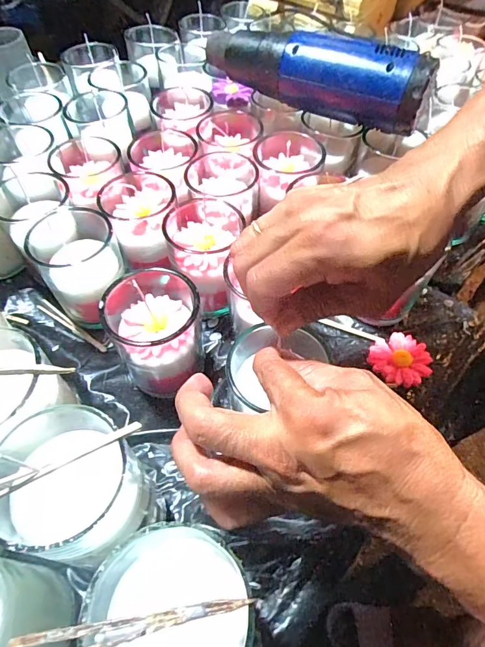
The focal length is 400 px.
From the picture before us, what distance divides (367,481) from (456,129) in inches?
8.34

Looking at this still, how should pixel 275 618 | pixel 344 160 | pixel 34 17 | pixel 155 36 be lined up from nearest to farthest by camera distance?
pixel 275 618 → pixel 344 160 → pixel 155 36 → pixel 34 17

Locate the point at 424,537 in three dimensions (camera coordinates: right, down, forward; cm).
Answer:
(8.7, 10.2, 19.0)

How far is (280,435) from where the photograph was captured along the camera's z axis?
0.643ft

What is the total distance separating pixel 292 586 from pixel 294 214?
0.241 metres

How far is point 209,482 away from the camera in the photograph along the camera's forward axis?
7.98 inches

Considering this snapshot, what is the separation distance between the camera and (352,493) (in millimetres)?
192

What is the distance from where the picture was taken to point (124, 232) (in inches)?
14.53

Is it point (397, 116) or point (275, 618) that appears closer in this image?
point (275, 618)

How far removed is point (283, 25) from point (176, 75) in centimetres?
21.3

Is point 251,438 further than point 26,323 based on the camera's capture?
No

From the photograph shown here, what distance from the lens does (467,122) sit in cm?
24.0

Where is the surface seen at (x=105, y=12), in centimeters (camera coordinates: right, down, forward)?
(-44.1, -100.3, 128.1)

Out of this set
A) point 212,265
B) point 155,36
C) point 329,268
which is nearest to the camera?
point 329,268

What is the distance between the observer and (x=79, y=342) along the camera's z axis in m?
0.379

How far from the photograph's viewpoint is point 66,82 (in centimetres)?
50.8

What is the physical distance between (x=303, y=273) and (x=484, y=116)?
14.6cm

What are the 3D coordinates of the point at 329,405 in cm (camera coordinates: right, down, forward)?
(4.3, 4.0, 19.3)

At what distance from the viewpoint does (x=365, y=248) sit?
0.203 meters

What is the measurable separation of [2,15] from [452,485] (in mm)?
1520

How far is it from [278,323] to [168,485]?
0.164 metres

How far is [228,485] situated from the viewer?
20.2 centimetres

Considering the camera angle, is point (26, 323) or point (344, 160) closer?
point (26, 323)
